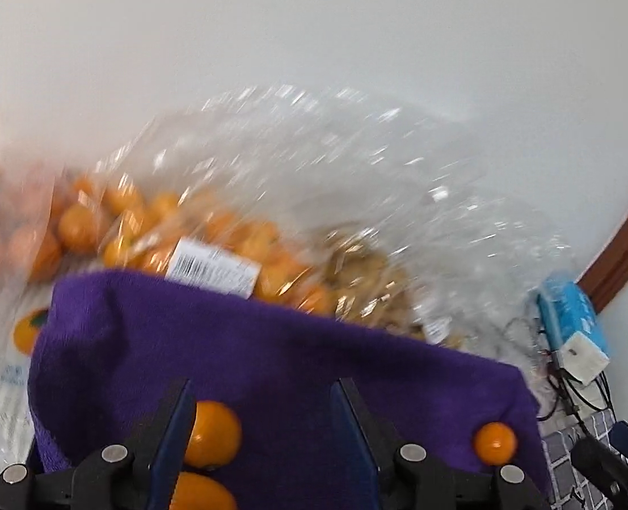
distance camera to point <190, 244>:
20.9 centimeters
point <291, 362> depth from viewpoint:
20.3 centimeters
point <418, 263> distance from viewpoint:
26.6 centimeters
